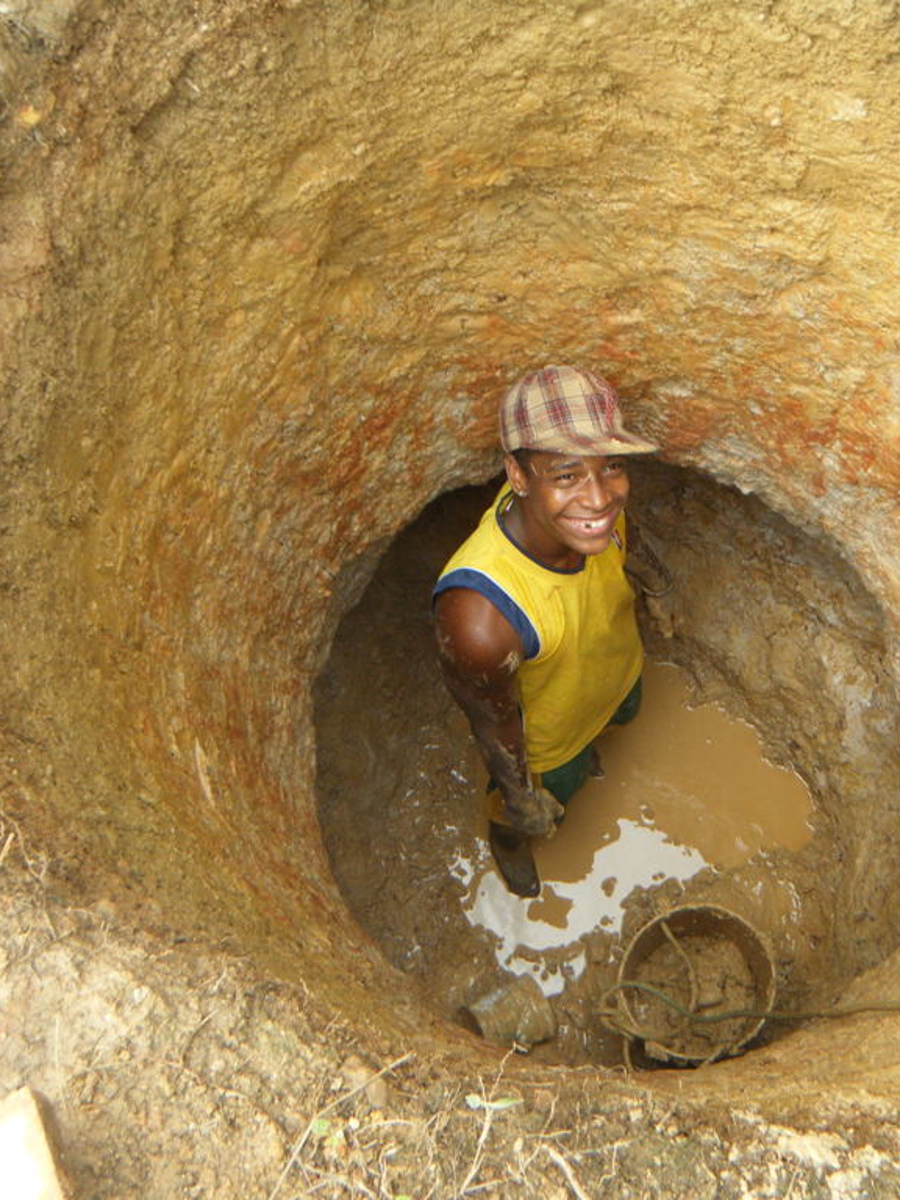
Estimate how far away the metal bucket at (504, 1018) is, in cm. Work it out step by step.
Endpoints: (475, 1033), (541, 988)
True span: about 31.7 cm
Span in pixels = sqrt((541 - 475)^2 + (1033 - 988)^2) = 80 px
Focal length: about 960 px
Depth = focal length * true span / span in pixels = 960 * 31.7 / 80 = 380.4 cm
